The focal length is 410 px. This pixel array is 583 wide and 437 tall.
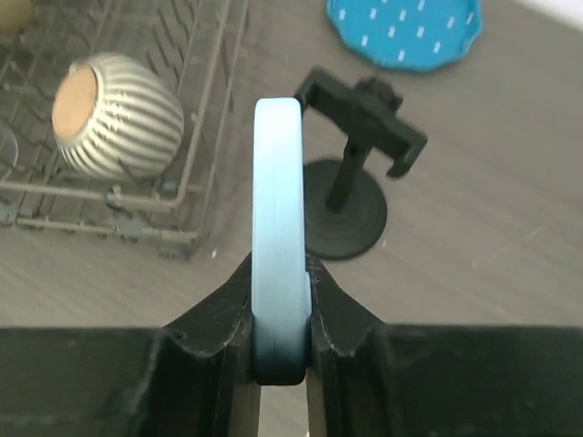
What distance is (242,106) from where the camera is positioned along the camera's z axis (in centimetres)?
46.3

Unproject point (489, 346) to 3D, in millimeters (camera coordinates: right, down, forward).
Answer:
(16, 11, 33)

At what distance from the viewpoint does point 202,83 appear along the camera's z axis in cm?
47.0

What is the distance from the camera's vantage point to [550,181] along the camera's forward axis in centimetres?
45.5

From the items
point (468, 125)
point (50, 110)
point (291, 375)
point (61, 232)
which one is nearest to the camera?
point (291, 375)

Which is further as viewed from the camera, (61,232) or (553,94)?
(553,94)

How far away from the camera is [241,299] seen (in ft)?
0.316

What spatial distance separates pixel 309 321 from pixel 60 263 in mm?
380

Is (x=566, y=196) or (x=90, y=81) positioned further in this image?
(x=566, y=196)

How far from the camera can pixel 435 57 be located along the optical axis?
490mm

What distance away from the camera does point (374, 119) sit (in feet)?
0.727

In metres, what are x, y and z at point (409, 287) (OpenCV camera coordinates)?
(0.118, 0.069, 0.406)

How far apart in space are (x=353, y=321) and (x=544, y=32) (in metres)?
0.610

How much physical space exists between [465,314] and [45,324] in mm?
401

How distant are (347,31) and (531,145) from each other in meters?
0.259

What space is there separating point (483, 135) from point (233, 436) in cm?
48.2

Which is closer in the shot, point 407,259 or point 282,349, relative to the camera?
point 282,349

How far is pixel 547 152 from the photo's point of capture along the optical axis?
1.533 ft

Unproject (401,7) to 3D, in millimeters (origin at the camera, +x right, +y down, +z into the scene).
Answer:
(141, -272, 515)

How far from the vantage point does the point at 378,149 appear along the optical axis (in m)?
0.237

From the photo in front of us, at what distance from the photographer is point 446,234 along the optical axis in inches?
16.80

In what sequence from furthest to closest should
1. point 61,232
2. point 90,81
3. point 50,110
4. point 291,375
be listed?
point 50,110 > point 61,232 > point 90,81 > point 291,375

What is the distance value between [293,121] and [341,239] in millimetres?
304
